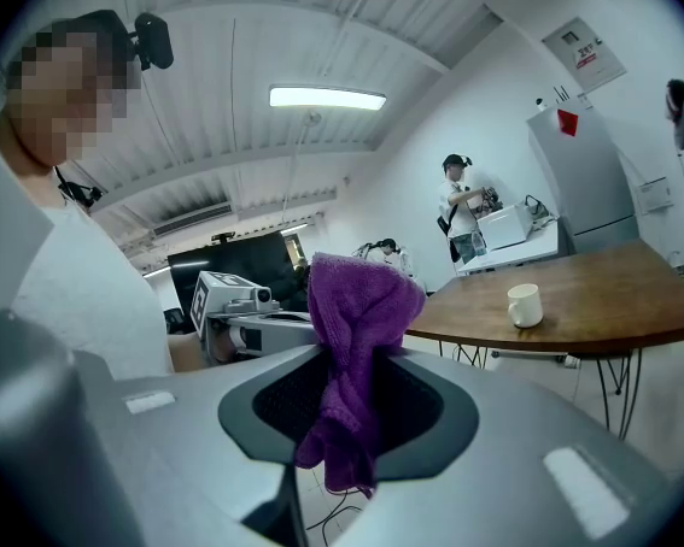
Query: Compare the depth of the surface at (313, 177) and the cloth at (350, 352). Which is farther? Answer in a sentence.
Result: The surface at (313, 177) is further away.
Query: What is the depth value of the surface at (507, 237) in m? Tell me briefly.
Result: Maybe 1.02 m.
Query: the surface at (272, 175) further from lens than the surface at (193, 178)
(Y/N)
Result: Y
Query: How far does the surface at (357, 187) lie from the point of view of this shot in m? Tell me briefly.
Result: Roughly 3.77 m.
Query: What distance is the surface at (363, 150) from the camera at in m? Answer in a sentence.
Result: I'd say 2.86 m.
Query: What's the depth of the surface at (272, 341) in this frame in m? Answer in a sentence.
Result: I'd say 0.15 m.
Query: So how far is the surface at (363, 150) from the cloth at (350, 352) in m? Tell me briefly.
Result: Close to 3.60 m.
